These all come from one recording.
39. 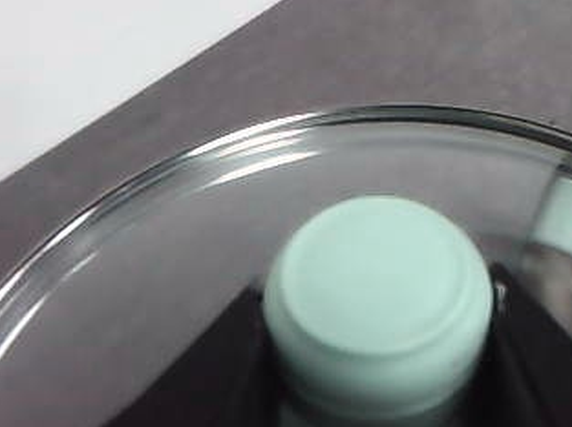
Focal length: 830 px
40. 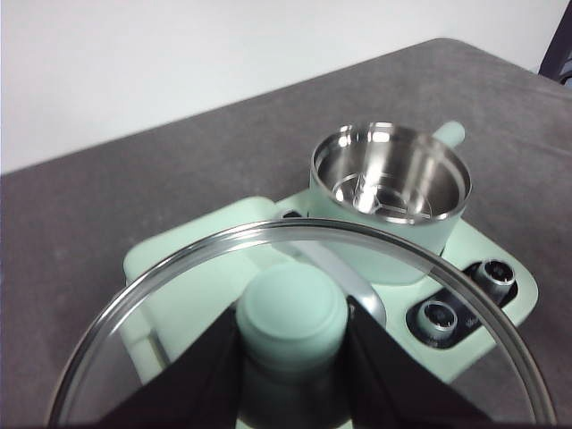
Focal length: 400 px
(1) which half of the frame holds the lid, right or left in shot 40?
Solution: right
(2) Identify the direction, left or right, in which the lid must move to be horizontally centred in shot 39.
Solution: right
